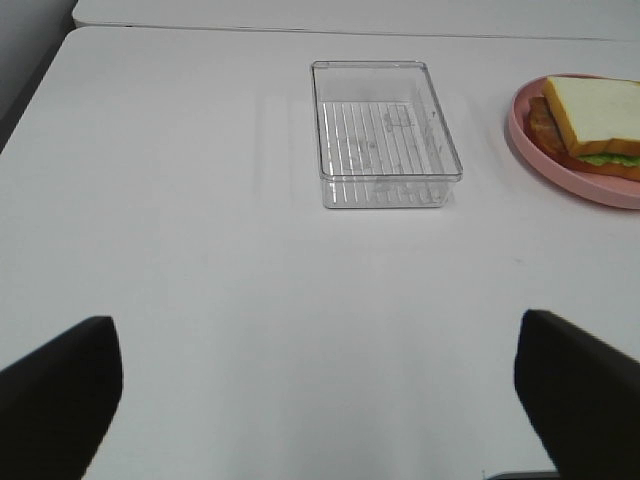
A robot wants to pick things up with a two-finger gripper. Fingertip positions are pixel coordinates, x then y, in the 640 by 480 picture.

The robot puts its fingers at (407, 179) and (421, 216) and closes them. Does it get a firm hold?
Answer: Yes

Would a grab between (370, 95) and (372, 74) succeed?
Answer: Yes

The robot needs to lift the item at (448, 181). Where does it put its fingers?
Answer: [[414, 146], [459, 148]]

